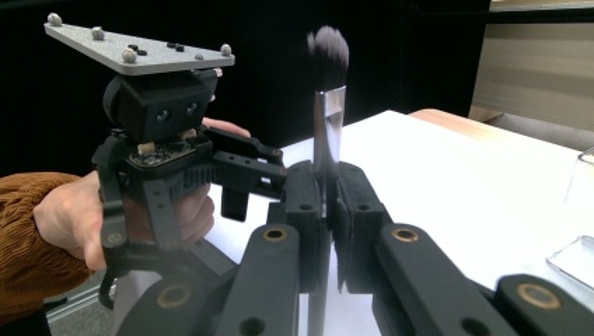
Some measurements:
Q1. Can you tell how far pixel [276, 38] is from the camera? Tell me briefly.
A1. Pixel [276, 38] sits about 815 millimetres away.

Q2. What's the distance from my viewpoint to the makeup brush at [327, 105]? Tell me briefly.
A2. It's 82 millimetres away.

Q3. Looking at this photo, what's the depth of pixel [484, 210]? Tell me briefly.
A3. Around 317 millimetres.

Q4. Looking at this photo, is pixel [373, 32] farther from the camera than pixel [394, 154]? (Y/N)
A4. Y

Q5. Pixel [402, 42] vs pixel [189, 62]: is the first one nearer the camera? (Y/N)
A5. N

Q6. Please tell me the depth of pixel [582, 93] as seen from the camera. Tell me briefly.
A6. 1160 millimetres.

Q7. how far apart the makeup brush at [327, 105] and pixel [276, 38]
Tell me briefly.
A7. Estimated: 806 millimetres.

